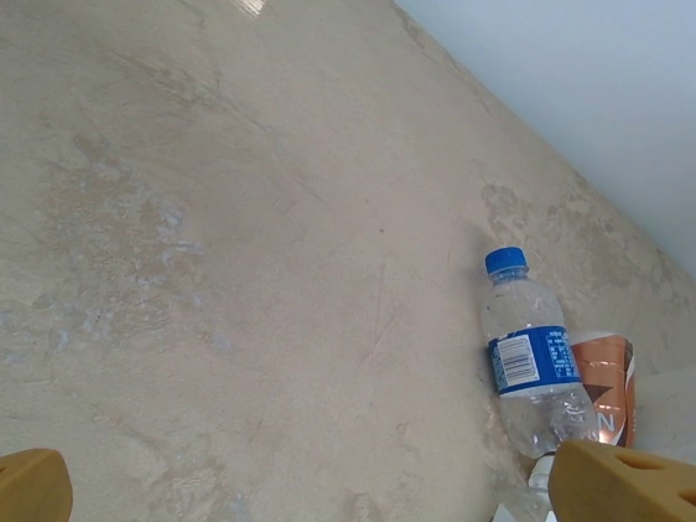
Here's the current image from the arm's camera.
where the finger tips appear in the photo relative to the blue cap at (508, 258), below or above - below
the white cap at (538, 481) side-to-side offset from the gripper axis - right: 6.7 inches
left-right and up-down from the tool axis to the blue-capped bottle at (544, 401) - right: 6.5 inches, then down: 5.6 inches
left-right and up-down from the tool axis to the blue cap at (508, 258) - right: 6.4 inches, then down: 2.9 inches
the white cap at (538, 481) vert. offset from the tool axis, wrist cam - down: 8.1 inches
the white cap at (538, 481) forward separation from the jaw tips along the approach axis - 7.2 inches
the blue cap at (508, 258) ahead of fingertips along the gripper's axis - 11.2 inches
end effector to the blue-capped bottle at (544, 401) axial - 7.7 inches
